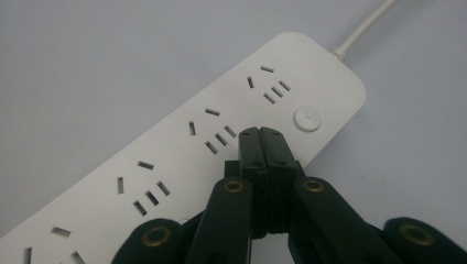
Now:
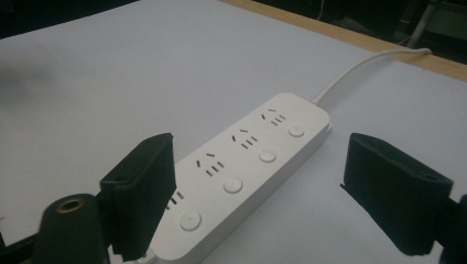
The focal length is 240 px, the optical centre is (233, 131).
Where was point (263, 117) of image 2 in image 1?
[251, 83]
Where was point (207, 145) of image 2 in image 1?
[140, 143]
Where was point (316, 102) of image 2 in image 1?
[342, 55]
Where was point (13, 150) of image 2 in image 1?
out of view
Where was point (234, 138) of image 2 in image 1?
[193, 127]
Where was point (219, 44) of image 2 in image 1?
out of view
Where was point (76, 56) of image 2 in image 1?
out of view
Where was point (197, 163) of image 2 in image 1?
[119, 183]
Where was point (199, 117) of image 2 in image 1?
[142, 61]
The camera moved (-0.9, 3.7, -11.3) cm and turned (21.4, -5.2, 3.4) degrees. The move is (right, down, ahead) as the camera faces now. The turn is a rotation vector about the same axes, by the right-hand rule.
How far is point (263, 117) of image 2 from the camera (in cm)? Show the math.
In image 1: (251, 83)
Lens distortion: small
Without the rotation = (251, 83) rotated by (-21.4, 5.2, -3.4) degrees = (273, 172)
Disparity in y = 172 − 117 = 55 px
Pixels from centre = 172 − 131 = 41 px
Depth = (focal length × move down − pixels from centre × move ahead) ÷ disparity = (240 × 3.7 − 41 × (-11.3)) ÷ 55 = (888 − (-463.3)) ÷ 55 = 1351.3 ÷ 55 = 24.6 cm
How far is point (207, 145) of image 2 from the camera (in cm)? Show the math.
In image 1: (140, 143)
Lens distortion: small
Without the rotation = (140, 143) rotated by (-21.4, 5.2, -3.4) degrees = (160, 243)
Disparity in y = 243 − 145 = 98 px
Pixels from centre = 243 − 131 = 112 px
Depth = (focal length × move down − pixels from centre × move ahead) ÷ disparity = (240 × 3.7 − 112 × (-11.3)) ÷ 98 = (888 − (-1265.6)) ÷ 98 = 2153.6 ÷ 98 = 22.0 cm
